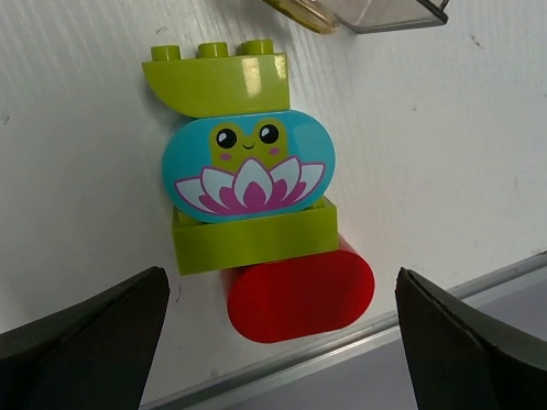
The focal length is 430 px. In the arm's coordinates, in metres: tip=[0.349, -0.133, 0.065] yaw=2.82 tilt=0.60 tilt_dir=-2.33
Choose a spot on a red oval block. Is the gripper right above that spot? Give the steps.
Red oval block: pixel (314, 294)
Going straight down, the gripper lands at: (267, 251)
Offset right in the image ≈ 0.020 m
Offset up in the image ≈ -0.022 m
Image right, in the arm's axes = (cos(yaw), sin(yaw)) = (cos(2.82), sin(2.82)) = (-0.949, 0.316)
Image up, in the arm's axes = (-sin(yaw), cos(yaw)) = (-0.316, -0.949)
Move = offset right × image right + offset up × image up = 0.020 × (-0.949, 0.316) + (-0.022) × (-0.316, -0.949) = (-0.012, 0.027) m
New position = tip + move = (0.349, -0.133) + (-0.012, 0.027) = (0.337, -0.106) m
Length of the move = √((-0.012)² + 0.027²) = 0.030 m
Lined up (within 0.02 m)? 0.030 ≥ 0.02, so no
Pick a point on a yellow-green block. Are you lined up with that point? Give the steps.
Yellow-green block: pixel (243, 243)
Going straight down, the gripper lands at: (267, 251)
Offset right in the image ≈ -0.009 m
Offset up in the image ≈ 0.004 m
Image right, in the arm's axes = (cos(yaw), sin(yaw)) = (cos(2.82), sin(2.82)) = (-0.949, 0.316)
Image up, in the arm's axes = (-sin(yaw), cos(yaw)) = (-0.316, -0.949)
Move = offset right × image right + offset up × image up = -0.009 × (-0.949, 0.316) + 0.004 × (-0.316, -0.949) = (0.007, -0.007) m
New position = tip + move = (0.349, -0.133) + (0.007, -0.007) = (0.356, -0.140) m
Length of the move = √(0.007² + (-0.007)²) = 0.010 m
Lined up (within 0.02 m)? 0.010 < 0.02, so yes
